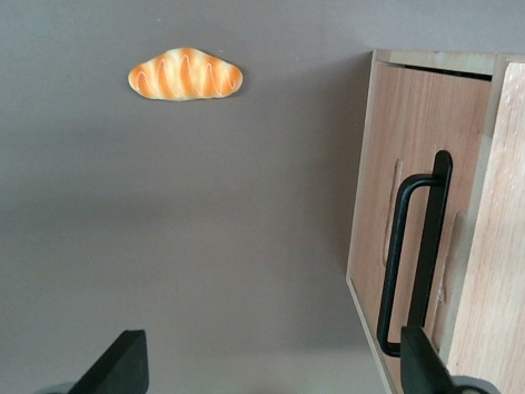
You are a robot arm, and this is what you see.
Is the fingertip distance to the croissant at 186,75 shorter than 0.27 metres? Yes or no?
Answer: No.
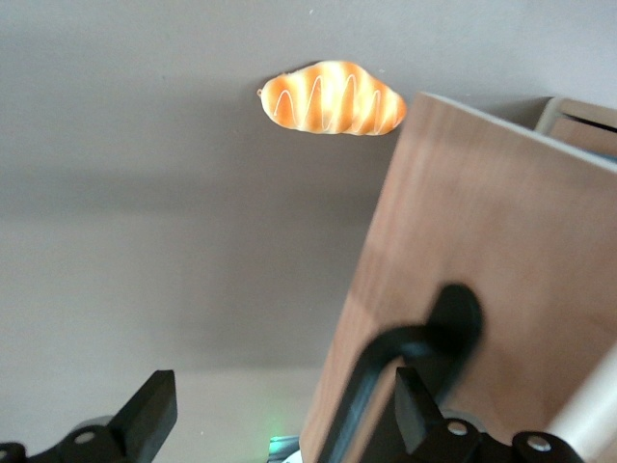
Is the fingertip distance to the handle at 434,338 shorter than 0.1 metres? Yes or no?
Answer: Yes.
